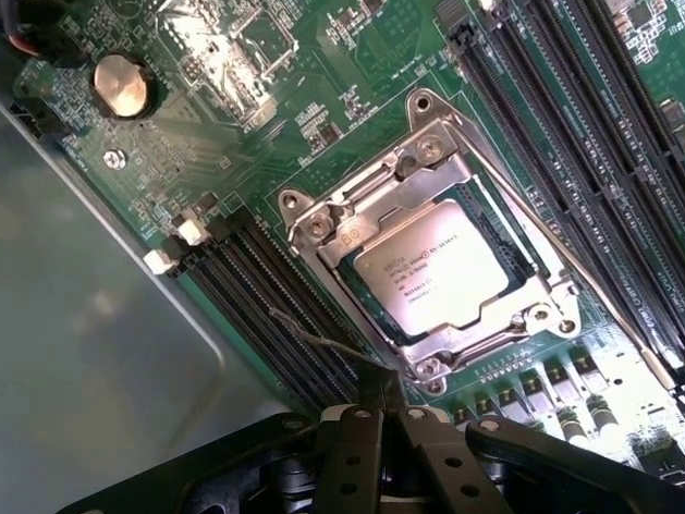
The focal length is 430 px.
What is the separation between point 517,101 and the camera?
12.7cm

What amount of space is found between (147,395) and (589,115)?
0.540 ft

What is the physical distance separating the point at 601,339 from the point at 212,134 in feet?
0.515

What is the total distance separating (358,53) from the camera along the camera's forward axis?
0.436 ft

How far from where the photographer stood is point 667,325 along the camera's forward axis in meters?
0.143

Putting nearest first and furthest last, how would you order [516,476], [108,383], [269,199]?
[516,476] → [108,383] → [269,199]

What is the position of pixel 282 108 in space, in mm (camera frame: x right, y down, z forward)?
(-20, -50, 143)

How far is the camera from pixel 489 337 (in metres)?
0.154

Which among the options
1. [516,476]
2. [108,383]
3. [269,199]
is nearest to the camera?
[516,476]

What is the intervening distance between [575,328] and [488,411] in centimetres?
4.7

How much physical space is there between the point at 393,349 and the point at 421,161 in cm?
7.2

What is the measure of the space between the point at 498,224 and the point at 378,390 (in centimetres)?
6.6

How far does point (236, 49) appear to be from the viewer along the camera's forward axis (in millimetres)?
139

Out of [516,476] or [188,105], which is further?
[188,105]

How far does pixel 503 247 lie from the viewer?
143 mm

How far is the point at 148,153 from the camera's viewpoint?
6.22 inches

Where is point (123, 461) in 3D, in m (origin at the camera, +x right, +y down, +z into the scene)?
(-0.065, 0.061, 0.125)

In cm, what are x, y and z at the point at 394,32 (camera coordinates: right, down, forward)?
(1.6, -6.8, 12.9)

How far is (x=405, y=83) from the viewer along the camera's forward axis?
0.134 m

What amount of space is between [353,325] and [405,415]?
0.205 feet

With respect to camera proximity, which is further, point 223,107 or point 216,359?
point 216,359

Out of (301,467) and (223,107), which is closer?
(301,467)

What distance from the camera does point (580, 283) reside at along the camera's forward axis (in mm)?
146
